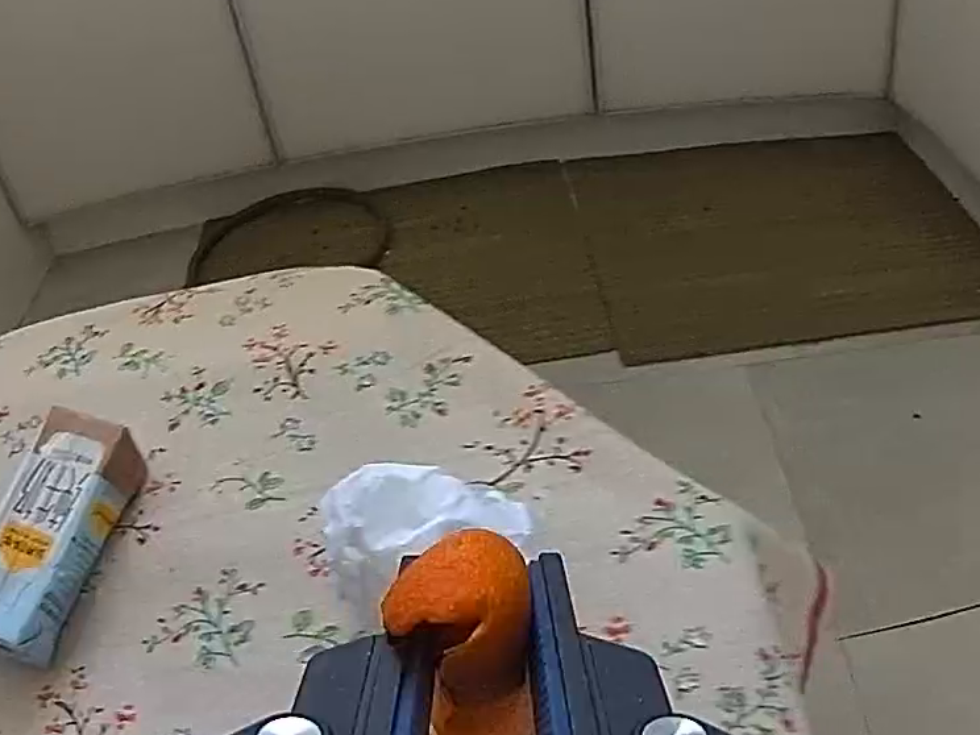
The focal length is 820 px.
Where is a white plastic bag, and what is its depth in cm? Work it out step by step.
Pixel: (382, 515)
Edge pixels: (331, 565), (493, 489)
Size in pixels = √((493 − 331)² + (565 − 489)²) = 179 px
True size ≈ 6.4 cm
Distance = focal length × true size ÷ size in pixels = 820 × 6.4 ÷ 179 = 29.3 cm
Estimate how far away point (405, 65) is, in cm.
89.5
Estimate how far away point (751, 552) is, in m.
0.317
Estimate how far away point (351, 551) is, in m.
0.277
